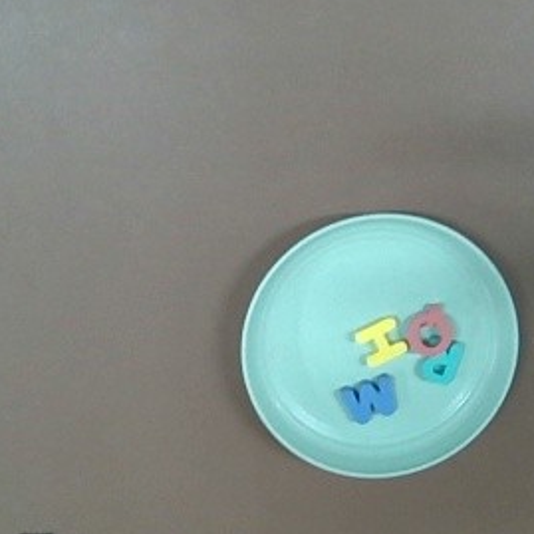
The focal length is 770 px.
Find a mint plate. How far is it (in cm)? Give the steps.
Pixel: (312, 320)
Edge pixels: (241, 345), (519, 345)
Span in pixels = 519 − 241 = 278 px
Real span ≈ 20.1 cm
Distance from the camera = focal length × real span ÷ span in pixels = 770 × 20.1 ÷ 278 = 55.7 cm
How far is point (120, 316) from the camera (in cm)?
55.6
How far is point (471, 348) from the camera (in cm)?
57.7
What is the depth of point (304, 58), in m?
0.521
